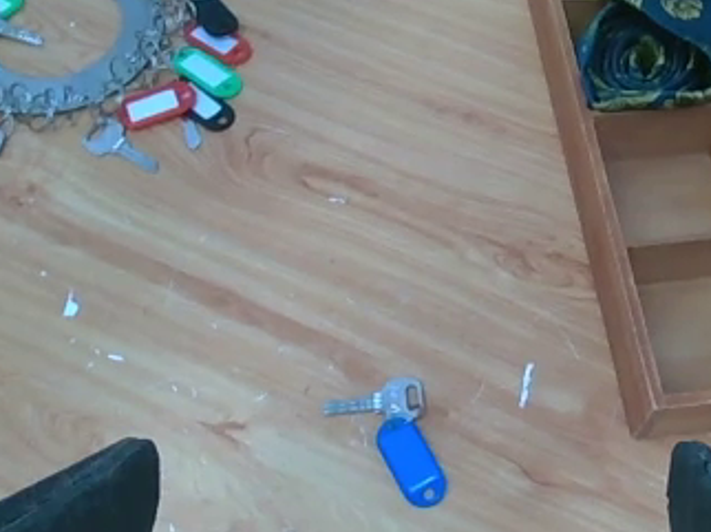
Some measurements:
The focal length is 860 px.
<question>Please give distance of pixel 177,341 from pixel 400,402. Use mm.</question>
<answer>Approximately 127 millimeters.</answer>
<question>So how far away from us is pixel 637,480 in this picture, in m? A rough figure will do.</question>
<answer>Approximately 0.42 meters.</answer>
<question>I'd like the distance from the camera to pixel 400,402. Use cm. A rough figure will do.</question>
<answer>Approximately 45 centimeters.</answer>
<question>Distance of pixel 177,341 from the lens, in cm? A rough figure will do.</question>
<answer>Approximately 48 centimeters.</answer>
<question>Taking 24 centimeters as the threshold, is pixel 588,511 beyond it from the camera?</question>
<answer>Yes.</answer>
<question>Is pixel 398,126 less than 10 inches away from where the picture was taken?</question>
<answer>No.</answer>
